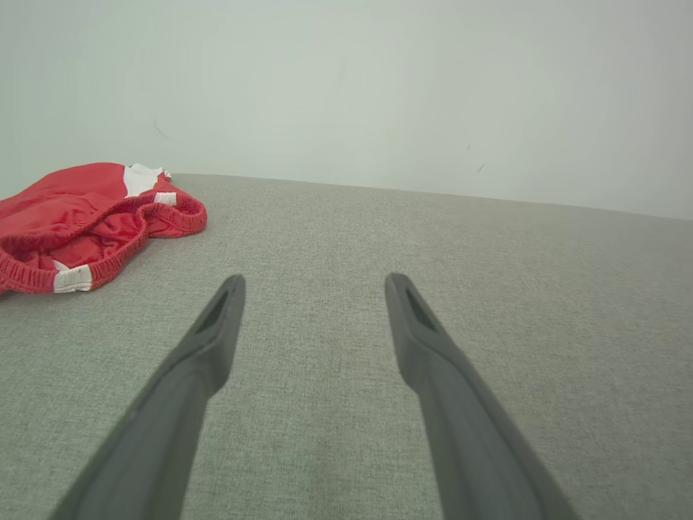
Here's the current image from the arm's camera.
Give me the range from the camera to the spot at pixel (6, 341). -> 8.1 in.
The spot at pixel (22, 272) — depth? -> 8.4 in.
Is the spot at pixel (44, 327) farther from the camera than the spot at pixel (252, 499), or is it the other way around? -> The spot at pixel (44, 327).
Tell me the distance between the camera and the spot at pixel (156, 431). -> 2.2 in.
Which is at less depth: the spot at pixel (132, 256) or the spot at pixel (429, 357)? -> The spot at pixel (429, 357).
